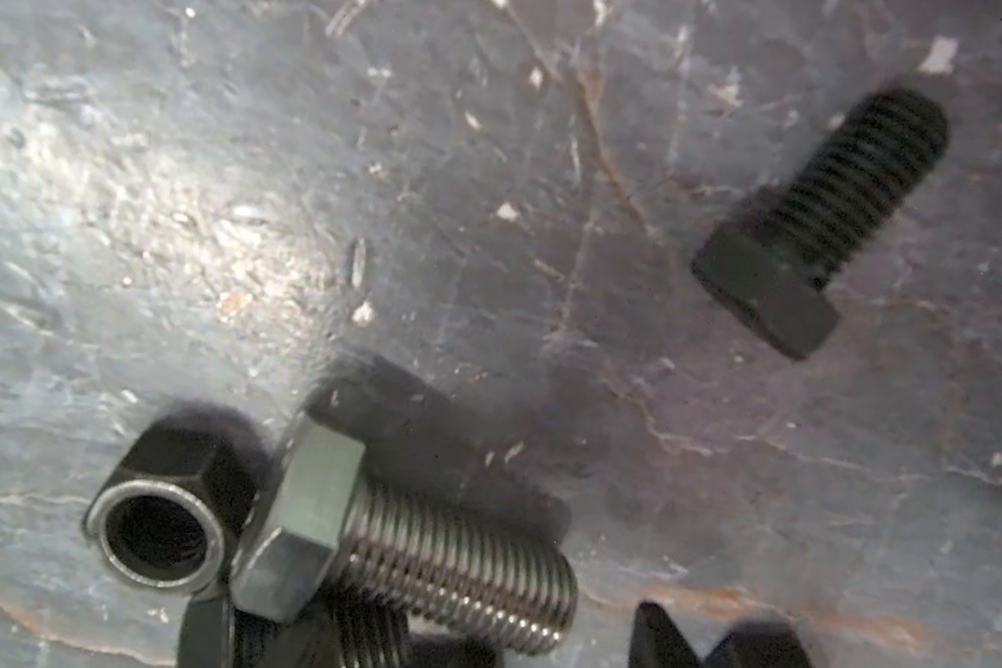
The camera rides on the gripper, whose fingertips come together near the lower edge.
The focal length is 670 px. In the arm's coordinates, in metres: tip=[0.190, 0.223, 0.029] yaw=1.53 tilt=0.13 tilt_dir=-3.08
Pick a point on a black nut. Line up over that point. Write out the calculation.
Black nut: at (171, 508)
Spot straight below the gripper: (475, 623)
Gap right in the picture ≈ -0.047 m
Gap up in the picture ≈ 0.014 m
Picture right, in the arm's axes = (cos(yaw), sin(yaw)) = (cos(1.53), sin(1.53)) = (0.041, 0.999)
Picture up, in the arm's axes = (-sin(yaw), cos(yaw)) = (-0.999, 0.041)
Move = gap right × picture right + gap up × picture up = -0.047 × (0.041, 0.999) + 0.014 × (-0.999, 0.041) = (-0.016, -0.046) m
New position = tip + move = (0.190, 0.223) + (-0.016, -0.046) = (0.174, 0.177) m
Distance to move = √((-0.016)² + (-0.046)²) = 0.049 m
Lined up before the move (within 0.02 m)? 0.049 ≥ 0.02, so no
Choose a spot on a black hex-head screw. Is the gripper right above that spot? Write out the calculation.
Black hex-head screw: at (838, 214)
Spot straight below the gripper: (475, 623)
Gap right in the picture ≈ 0.044 m
Gap up in the picture ≈ 0.059 m
Picture right, in the arm's axes = (cos(yaw), sin(yaw)) = (cos(1.53), sin(1.53)) = (0.041, 0.999)
Picture up, in the arm's axes = (-sin(yaw), cos(yaw)) = (-0.999, 0.041)
Move = gap right × picture right + gap up × picture up = 0.044 × (0.041, 0.999) + 0.059 × (-0.999, 0.041) = (-0.057, 0.046) m
New position = tip + move = (0.190, 0.223) + (-0.057, 0.046) = (0.133, 0.269) m
Distance to move = √((-0.057)² + 0.046²) = 0.073 m
Lined up (within 0.02 m)? 0.073 ≥ 0.02, so no
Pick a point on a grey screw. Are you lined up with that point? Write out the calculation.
Grey screw: at (415, 554)
Spot straight below the gripper: (475, 623)
Gap right in the picture ≈ -0.009 m
Gap up in the picture ≈ 0.012 m
Picture right, in the arm's axes = (cos(yaw), sin(yaw)) = (cos(1.53), sin(1.53)) = (0.041, 0.999)
Picture up, in the arm's axes = (-sin(yaw), cos(yaw)) = (-0.999, 0.041)
Move = gap right × picture right + gap up × picture up = -0.009 × (0.041, 0.999) + 0.012 × (-0.999, 0.041) = (-0.012, -0.008) m
New position = tip + move = (0.190, 0.223) + (-0.012, -0.008) = (0.178, 0.215) m
Distance to move = √((-0.012)² + (-0.008)²) = 0.014 m
Lined up (within 0.02 m)? 0.014 < 0.02, so yes
